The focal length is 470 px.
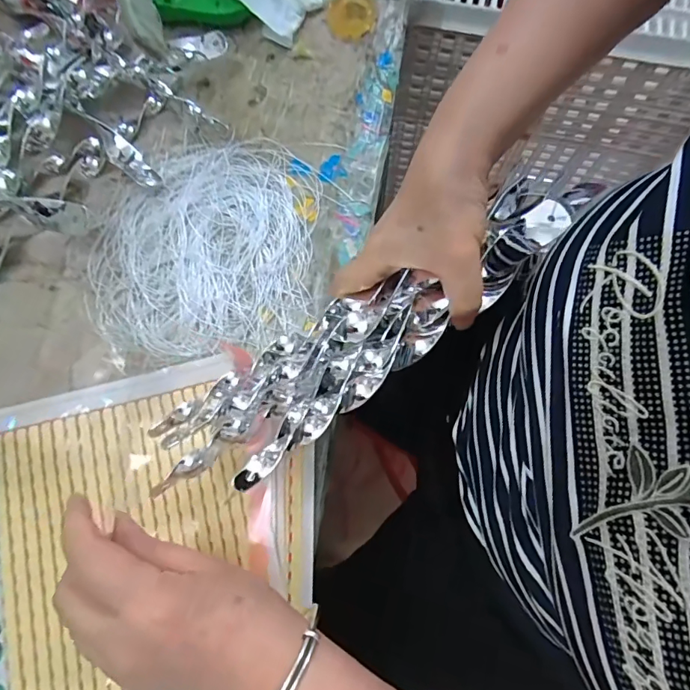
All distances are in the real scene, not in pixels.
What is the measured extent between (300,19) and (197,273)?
0.257 meters

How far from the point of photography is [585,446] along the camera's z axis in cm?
21.2

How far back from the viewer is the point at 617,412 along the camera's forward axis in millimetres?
204

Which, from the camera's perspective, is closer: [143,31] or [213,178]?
[143,31]

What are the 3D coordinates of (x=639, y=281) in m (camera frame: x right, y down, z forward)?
(0.129, -0.028, 0.204)

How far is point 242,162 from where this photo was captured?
39.7 cm

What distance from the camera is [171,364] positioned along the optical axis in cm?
35.9

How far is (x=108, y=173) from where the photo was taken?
40.1 centimetres

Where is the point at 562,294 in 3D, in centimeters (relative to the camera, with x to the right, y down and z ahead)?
(11.2, -2.6, 23.9)

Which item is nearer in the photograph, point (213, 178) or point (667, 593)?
point (667, 593)

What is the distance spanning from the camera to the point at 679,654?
6.63 inches

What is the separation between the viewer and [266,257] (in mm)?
378

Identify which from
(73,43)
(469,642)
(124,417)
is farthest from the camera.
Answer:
(469,642)

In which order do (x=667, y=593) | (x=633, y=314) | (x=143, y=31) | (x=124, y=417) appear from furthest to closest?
(x=124, y=417) → (x=143, y=31) → (x=633, y=314) → (x=667, y=593)

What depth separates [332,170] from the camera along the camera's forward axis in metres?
0.397

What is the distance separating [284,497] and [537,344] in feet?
0.665

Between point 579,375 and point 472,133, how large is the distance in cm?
14.5

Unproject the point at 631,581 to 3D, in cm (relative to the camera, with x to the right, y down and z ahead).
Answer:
(11.4, 9.4, 18.6)

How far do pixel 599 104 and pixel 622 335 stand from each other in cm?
50.9

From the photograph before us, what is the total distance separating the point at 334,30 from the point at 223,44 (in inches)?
4.14

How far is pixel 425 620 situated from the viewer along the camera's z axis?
0.916 metres

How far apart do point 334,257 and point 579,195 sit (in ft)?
0.618

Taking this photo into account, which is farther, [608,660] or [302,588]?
[302,588]
